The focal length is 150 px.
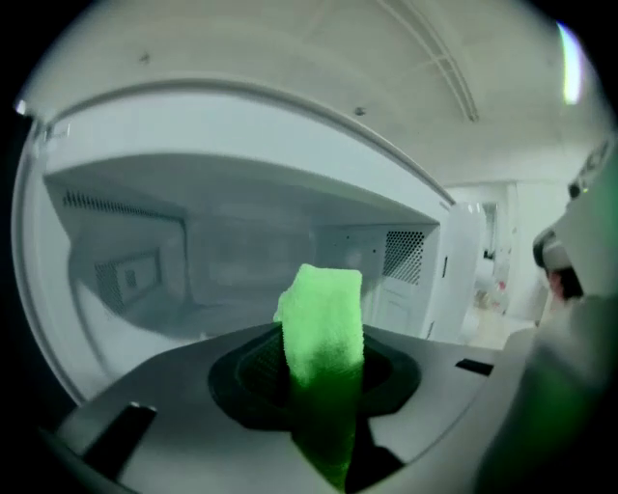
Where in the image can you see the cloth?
(323,318)

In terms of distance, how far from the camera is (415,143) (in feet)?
7.672

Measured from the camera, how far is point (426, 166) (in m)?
2.262

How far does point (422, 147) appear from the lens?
223.8 cm

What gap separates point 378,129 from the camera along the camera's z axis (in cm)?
268.2

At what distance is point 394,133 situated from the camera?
8.742ft
